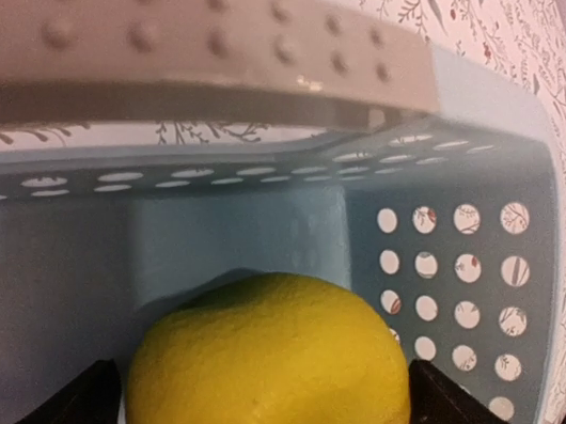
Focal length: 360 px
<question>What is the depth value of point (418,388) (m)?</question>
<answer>Around 0.088 meters</answer>
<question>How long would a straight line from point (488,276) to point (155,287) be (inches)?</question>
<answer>Around 3.9 inches</answer>
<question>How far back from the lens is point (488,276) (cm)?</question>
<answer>Around 9.4 centimeters</answer>
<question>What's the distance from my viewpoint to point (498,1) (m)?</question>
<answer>Around 0.257 meters</answer>
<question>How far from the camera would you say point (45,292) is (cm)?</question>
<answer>Around 8.4 centimeters</answer>
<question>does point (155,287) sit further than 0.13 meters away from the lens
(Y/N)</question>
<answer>N</answer>
